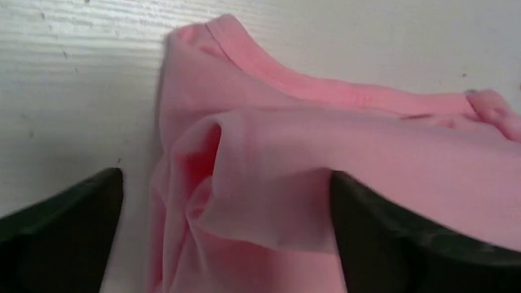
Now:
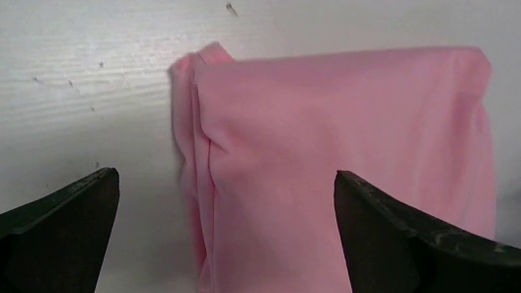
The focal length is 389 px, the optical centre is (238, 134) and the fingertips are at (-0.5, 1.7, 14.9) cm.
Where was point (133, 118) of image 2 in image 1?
[114, 78]
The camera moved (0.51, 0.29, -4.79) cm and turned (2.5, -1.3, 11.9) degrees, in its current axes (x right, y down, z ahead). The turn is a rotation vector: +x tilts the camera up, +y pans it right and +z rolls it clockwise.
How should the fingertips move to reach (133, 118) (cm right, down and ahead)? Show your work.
Same point in image 1: (114, 78)
Lens distortion: small
Corrected for the turn = (114, 78) rotated by (-2.5, 1.3, -11.9) degrees = (117, 121)
Disparity in x = 117 - 133 = -16 px
Pixels from centre = 117 - 238 = -121 px
Depth = (focal length · move right - pixels from centre · move ahead) / disparity = (389 · 0.51 - (-121) · (-4.79)) / (-16) = (198.39 - 579.59) / (-16) = -381.2 / (-16) = 23.8 cm
Right of the camera = (x - centre x) · depth / focal length = (133 - 238) · 23.8 / 389 = -6.4 cm
Down from the camera = (y - centre y) · depth / focal length = (118 - 134) · 23.8 / 389 = -1.0 cm
Offset = (right, down, depth) - fingertips = (-6.4, -1.0, 23.8) - (-0.5, 1.7, 14.9) = (-5.9, -2.7, 8.9) cm
Is that point where the fingertips would close? no
